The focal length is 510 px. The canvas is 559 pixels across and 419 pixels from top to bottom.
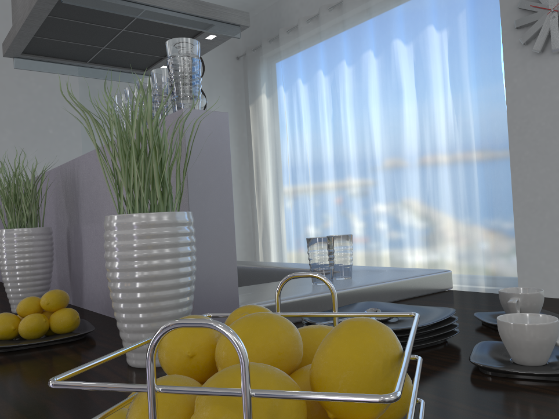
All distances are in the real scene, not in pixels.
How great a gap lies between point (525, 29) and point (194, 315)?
361cm

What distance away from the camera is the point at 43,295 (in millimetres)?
1069

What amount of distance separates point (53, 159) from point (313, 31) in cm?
274

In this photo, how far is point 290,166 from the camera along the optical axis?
539 centimetres

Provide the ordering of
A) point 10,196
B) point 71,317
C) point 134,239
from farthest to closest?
point 10,196 > point 71,317 > point 134,239

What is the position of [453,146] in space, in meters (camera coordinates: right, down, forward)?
(1.30, -0.47, 3.84)

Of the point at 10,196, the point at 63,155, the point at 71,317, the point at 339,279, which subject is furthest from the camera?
the point at 63,155

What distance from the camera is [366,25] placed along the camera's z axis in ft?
15.0

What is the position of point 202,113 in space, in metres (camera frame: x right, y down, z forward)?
(-0.15, -0.19, 1.00)

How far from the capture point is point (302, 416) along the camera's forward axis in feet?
0.89

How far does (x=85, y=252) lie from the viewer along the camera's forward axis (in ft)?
4.90

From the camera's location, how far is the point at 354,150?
4655 millimetres

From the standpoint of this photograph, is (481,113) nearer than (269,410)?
No

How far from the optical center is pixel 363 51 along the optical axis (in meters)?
4.60

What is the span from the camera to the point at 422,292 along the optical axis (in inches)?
54.2

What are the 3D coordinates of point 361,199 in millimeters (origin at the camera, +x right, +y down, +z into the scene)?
(736, -93, 4601)

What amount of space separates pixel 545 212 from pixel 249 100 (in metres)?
3.61

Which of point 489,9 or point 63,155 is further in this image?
point 63,155

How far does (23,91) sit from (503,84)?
353 cm

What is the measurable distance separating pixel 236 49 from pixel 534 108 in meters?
3.83

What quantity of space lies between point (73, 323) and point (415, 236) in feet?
11.5

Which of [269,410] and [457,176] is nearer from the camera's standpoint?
[269,410]

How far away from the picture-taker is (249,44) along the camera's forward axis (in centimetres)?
612
